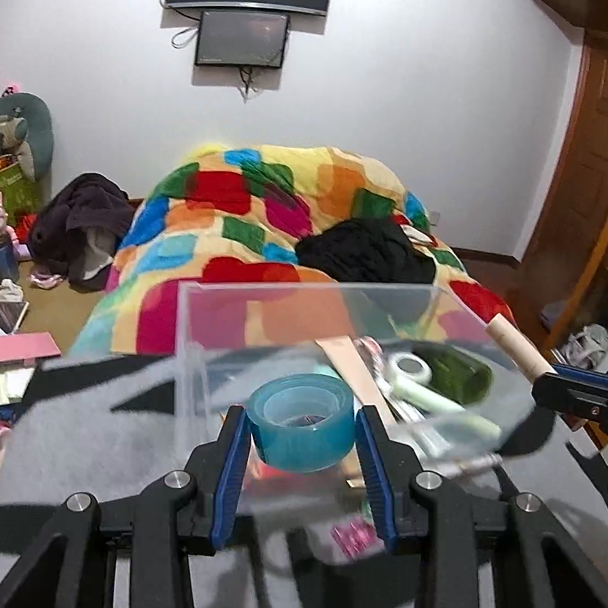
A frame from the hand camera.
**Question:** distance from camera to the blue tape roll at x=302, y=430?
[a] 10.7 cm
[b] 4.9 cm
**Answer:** a

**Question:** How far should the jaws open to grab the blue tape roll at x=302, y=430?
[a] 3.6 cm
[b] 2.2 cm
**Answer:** a

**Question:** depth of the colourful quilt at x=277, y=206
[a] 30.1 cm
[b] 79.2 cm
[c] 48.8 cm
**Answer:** b

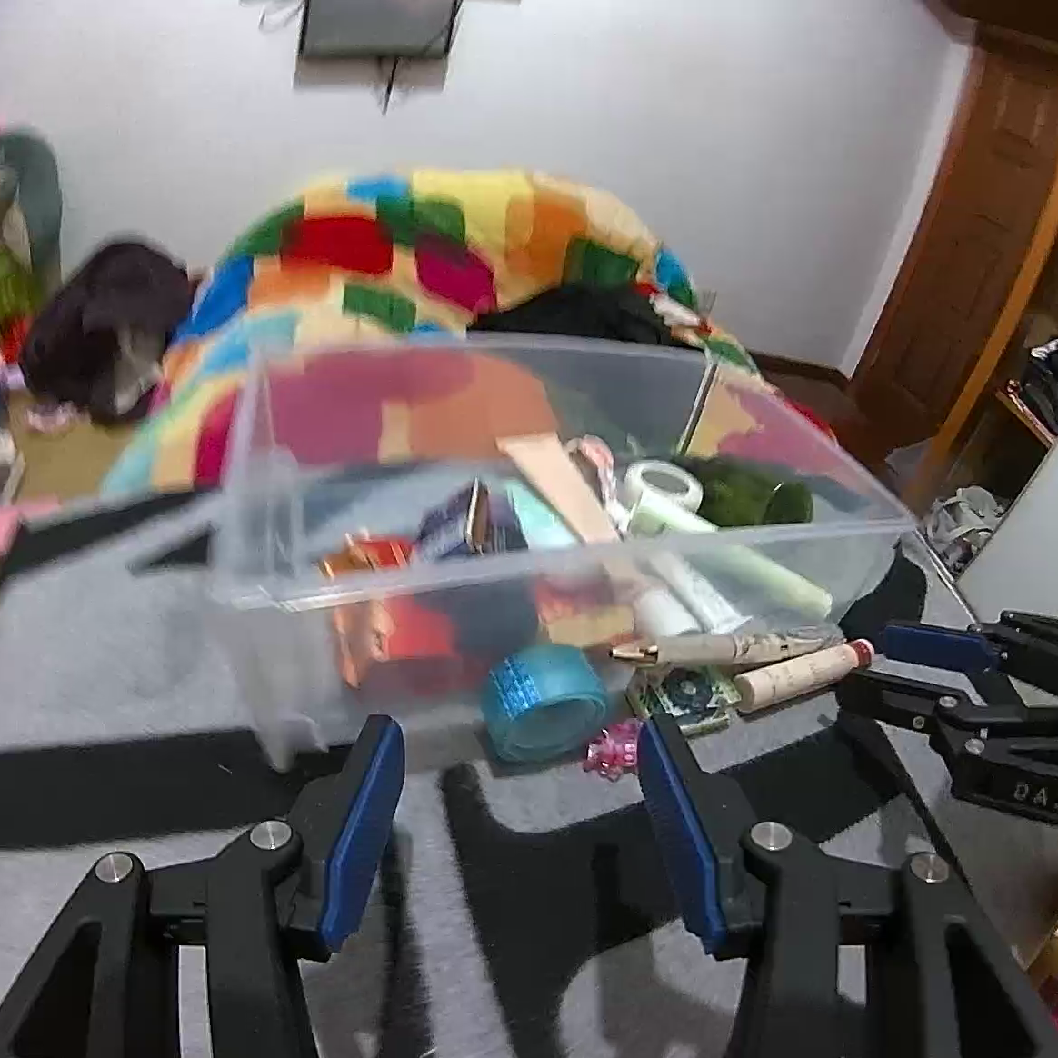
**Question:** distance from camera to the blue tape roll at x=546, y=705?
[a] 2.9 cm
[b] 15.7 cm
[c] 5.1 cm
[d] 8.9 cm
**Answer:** b

